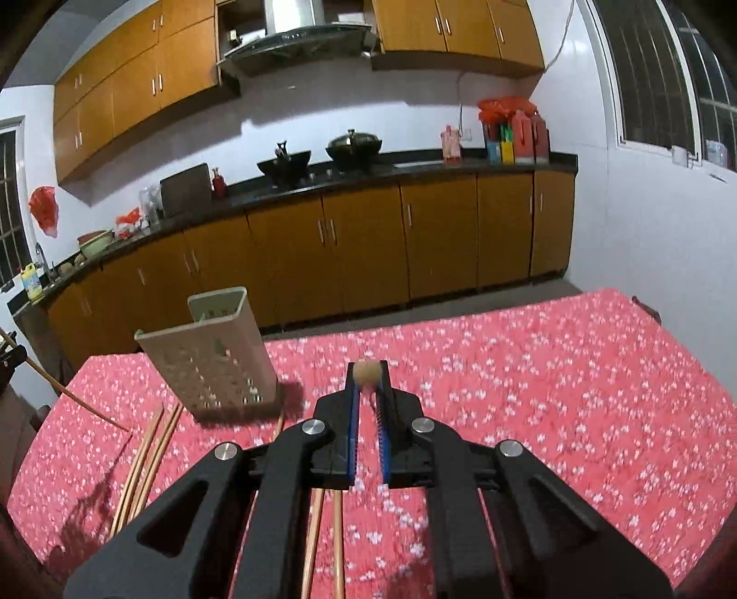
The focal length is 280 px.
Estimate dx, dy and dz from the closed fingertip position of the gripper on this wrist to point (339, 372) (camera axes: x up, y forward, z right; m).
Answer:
(-0.059, 0.235, -0.038)

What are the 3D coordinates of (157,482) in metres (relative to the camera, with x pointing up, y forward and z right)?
(-0.212, 0.208, -0.244)

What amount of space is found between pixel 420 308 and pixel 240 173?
57.69 inches

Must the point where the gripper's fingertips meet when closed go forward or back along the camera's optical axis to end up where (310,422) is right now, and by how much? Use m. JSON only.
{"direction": "back", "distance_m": 0.049}

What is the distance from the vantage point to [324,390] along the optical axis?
337 millimetres

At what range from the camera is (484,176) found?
4.265 ft

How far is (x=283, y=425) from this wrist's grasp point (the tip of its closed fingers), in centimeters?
21.9

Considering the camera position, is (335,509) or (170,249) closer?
(335,509)

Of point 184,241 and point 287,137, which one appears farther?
point 287,137

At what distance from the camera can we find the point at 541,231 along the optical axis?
4.819 feet

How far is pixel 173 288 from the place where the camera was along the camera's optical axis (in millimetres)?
1369

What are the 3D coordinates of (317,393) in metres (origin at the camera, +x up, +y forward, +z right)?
(-0.116, 0.334, -0.062)

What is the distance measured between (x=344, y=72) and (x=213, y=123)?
0.94m

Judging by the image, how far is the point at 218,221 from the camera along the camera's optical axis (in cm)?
125.0

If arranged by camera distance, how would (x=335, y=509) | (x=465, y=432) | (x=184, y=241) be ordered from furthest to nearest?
(x=184, y=241), (x=465, y=432), (x=335, y=509)

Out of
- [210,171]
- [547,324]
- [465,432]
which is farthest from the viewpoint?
[210,171]

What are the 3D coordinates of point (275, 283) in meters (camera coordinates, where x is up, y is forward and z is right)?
(0.084, 1.448, -0.489)

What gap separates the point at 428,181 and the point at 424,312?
0.72 metres

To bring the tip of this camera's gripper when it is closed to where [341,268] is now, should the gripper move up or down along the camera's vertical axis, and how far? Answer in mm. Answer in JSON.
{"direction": "up", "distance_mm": 194}

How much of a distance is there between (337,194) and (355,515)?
4.220 feet

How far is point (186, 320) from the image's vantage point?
1477mm

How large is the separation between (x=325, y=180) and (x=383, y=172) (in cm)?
30.5

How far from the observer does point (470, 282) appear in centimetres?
158.6

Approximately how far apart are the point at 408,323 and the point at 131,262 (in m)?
1.69

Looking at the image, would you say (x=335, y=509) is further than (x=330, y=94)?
No

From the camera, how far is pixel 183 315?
146.0cm

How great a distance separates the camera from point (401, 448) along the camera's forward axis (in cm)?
7.3
